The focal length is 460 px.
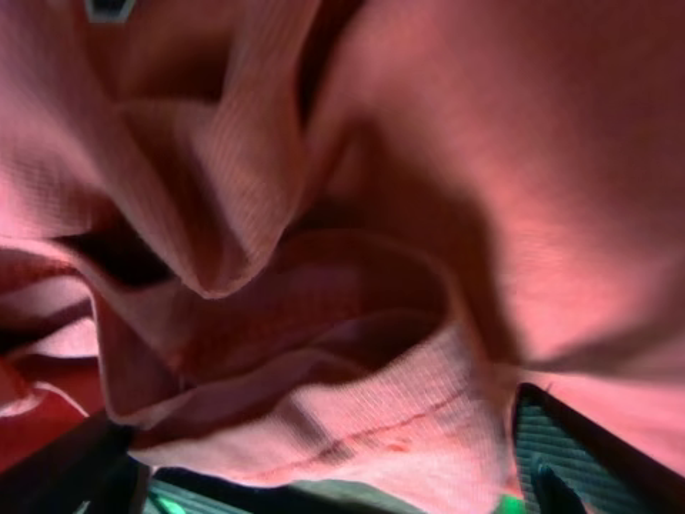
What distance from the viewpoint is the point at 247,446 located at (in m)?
0.076

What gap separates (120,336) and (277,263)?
32 millimetres

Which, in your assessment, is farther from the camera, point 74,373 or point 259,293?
point 74,373

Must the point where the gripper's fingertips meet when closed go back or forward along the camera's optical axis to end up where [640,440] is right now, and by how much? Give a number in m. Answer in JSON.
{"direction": "forward", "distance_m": 0.021}

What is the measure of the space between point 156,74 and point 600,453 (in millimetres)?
90

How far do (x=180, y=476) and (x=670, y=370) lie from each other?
284 mm

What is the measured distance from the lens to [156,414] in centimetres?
8.0

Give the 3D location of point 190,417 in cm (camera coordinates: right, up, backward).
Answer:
(-2.6, -2.7, -7.7)

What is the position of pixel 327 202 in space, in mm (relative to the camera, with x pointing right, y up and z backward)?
(-3, 10, -86)

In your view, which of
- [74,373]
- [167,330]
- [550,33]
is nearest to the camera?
[550,33]

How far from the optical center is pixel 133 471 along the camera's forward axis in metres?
0.084

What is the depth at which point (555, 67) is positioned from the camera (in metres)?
0.068

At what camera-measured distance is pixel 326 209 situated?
0.087 m

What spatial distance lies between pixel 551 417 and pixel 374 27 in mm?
69

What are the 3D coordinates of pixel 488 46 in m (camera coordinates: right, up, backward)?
(0.021, 0.030, -0.067)

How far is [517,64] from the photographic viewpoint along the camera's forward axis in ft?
0.223

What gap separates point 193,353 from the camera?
0.282ft

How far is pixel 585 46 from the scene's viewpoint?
6.6cm

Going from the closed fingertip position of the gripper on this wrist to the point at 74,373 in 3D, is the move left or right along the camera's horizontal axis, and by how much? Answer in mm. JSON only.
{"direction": "left", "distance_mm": 60}

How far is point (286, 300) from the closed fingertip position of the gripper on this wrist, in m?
0.030

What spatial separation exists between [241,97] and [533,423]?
7.6 centimetres

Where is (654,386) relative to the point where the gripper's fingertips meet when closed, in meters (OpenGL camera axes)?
(0.070, 0.007, -0.005)

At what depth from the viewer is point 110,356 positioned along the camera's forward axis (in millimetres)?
82

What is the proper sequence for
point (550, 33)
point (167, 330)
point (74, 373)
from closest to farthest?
point (550, 33) < point (167, 330) < point (74, 373)

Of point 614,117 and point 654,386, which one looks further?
point 654,386
